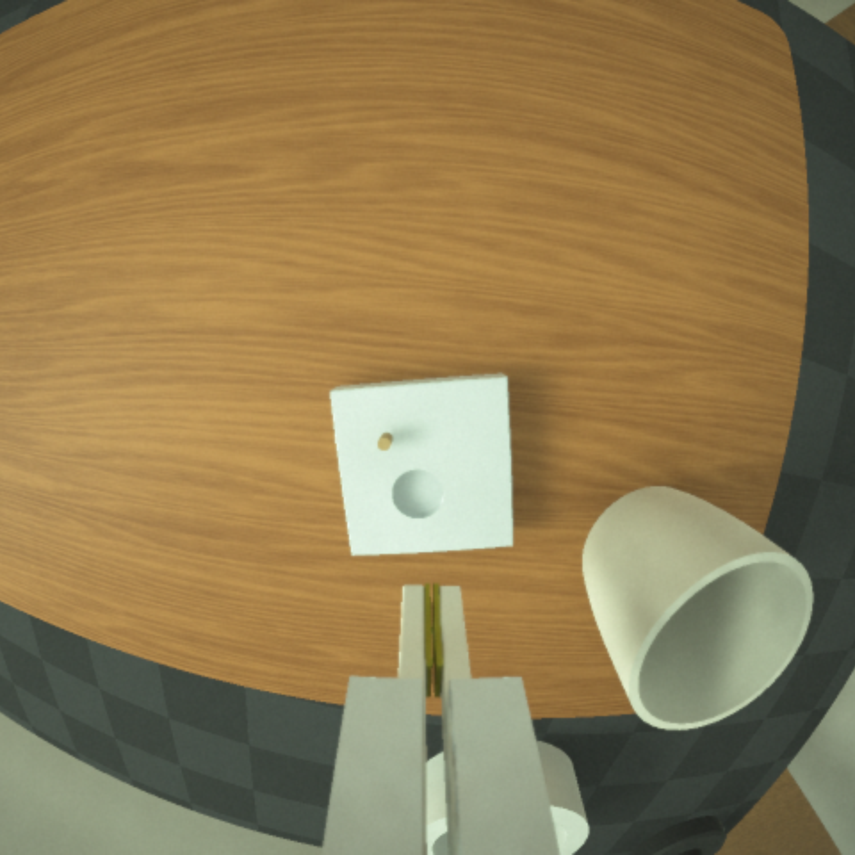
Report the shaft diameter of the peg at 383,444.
around 0.5 centimeters
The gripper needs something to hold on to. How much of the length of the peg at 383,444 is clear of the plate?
around 0.9 centimeters
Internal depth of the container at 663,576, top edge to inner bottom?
around 7.5 centimeters
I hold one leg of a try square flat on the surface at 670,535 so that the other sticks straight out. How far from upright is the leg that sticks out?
around 88°
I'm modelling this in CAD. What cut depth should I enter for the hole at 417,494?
around 0.6 centimeters
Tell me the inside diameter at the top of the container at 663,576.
around 6.7 centimeters
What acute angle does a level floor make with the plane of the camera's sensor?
around 12°
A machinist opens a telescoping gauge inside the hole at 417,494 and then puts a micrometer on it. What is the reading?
around 2.0 centimeters
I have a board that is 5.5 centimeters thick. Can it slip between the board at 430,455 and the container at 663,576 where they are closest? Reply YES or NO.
NO
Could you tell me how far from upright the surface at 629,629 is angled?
around 0°
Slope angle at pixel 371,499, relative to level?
around 0°
